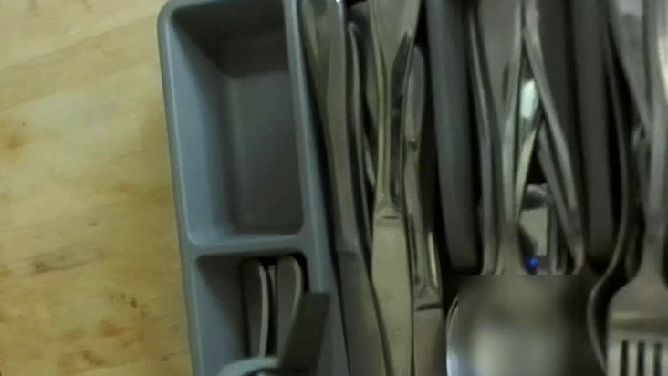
1. So how far away from us is the tray located at 238,125 in this picture?
362 mm.
2. Looking at this photo, what's the depth of point 89,145?
402 mm.
3. What's the distance from my viewpoint to point 609,172?
270 mm.
4. Can you estimate how far point 259,39 is from the tray located at 238,125?
45 mm.
5. Depth-wise, point 222,272 or point 56,161: which comes first?
Point 222,272.
6. Pick the farther one: point 608,274 or point 259,39.
Point 259,39.
